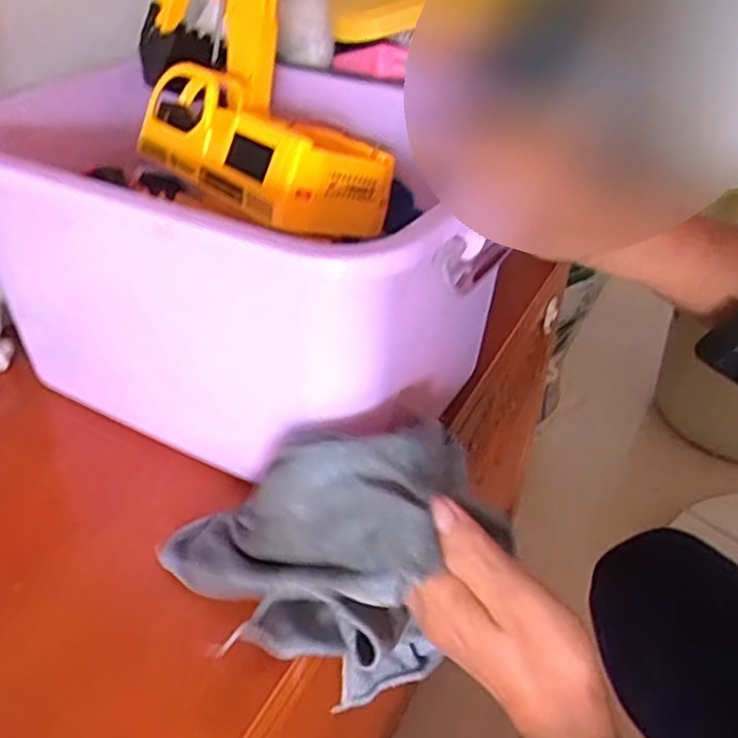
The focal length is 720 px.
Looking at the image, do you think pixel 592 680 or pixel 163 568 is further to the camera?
pixel 163 568

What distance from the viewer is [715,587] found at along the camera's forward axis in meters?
0.565

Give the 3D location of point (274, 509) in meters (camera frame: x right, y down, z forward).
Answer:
(-0.047, 0.070, 0.356)

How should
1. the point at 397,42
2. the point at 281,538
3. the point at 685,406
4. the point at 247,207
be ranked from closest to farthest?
the point at 281,538, the point at 247,207, the point at 397,42, the point at 685,406

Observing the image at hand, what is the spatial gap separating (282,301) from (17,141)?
24.3cm

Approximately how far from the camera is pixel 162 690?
0.332 metres

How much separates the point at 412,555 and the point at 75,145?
0.383 metres

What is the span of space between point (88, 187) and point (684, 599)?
0.520 m

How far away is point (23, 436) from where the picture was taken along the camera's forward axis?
1.589 ft

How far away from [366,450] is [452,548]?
0.060 m

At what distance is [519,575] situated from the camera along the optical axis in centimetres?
32.1

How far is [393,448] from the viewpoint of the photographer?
34.2 cm

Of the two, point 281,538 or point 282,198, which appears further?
point 282,198

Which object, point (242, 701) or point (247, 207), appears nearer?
point (242, 701)

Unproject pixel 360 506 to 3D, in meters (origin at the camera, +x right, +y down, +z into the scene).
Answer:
(-0.004, 0.063, 0.331)

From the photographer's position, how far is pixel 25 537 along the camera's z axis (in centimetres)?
41.2

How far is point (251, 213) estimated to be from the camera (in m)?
0.433

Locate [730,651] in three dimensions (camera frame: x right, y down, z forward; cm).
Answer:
(27.4, 21.4, 54.6)

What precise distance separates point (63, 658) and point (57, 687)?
0.015m

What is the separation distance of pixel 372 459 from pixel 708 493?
89.8cm

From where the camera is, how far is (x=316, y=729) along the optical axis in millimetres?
574

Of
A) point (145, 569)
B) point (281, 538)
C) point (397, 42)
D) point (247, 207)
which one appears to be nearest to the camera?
point (281, 538)

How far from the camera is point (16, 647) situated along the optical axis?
0.351m
